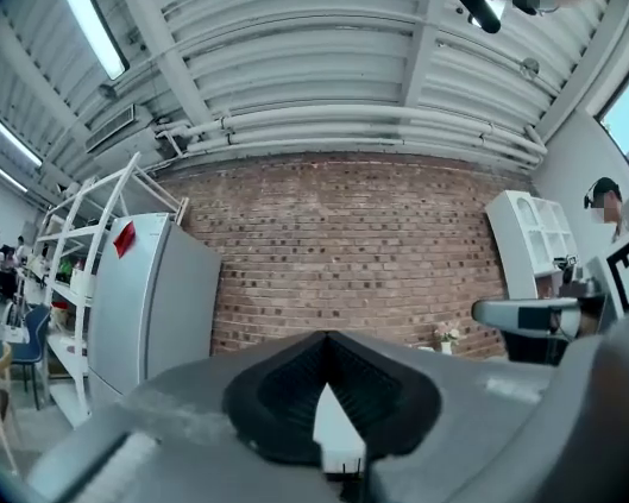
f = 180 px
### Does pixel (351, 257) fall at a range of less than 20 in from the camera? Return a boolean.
False

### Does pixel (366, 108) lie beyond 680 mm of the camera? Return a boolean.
True

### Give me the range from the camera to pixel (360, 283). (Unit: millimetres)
1100 mm.

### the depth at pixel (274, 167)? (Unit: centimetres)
149.2 cm.

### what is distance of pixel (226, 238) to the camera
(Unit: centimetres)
129.8 cm.

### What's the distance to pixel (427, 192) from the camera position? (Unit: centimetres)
126.6 cm.

